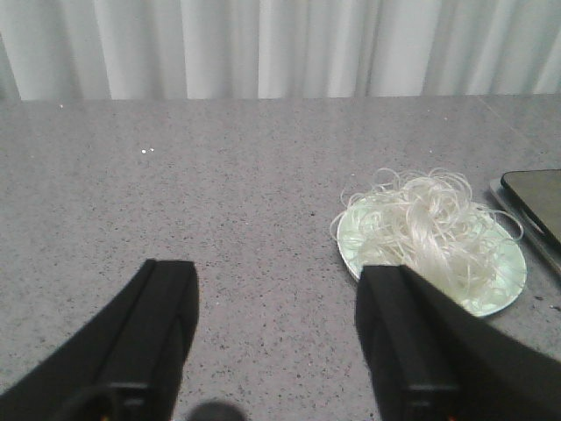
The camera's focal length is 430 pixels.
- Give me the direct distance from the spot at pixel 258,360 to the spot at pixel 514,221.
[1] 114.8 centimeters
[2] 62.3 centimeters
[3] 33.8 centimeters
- 3
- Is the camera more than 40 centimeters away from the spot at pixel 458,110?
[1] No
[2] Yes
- 2
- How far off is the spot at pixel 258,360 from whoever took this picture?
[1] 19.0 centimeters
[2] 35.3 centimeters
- 2
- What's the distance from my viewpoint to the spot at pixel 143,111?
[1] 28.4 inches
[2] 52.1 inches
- 1
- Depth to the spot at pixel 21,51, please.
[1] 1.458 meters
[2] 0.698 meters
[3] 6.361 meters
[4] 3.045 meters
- 2
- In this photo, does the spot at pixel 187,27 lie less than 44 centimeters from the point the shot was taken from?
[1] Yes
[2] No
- 2
